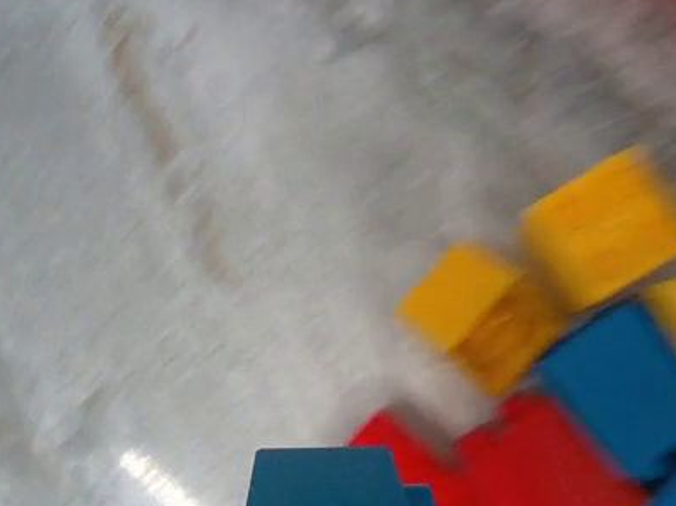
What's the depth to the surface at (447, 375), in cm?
21.5 cm.
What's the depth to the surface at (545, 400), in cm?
18.0 cm.
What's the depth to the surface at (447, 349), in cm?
18.7 cm.
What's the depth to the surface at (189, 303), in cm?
23.4 cm.
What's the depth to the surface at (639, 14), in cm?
22.8 cm.
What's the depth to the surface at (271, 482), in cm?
7.9 cm.
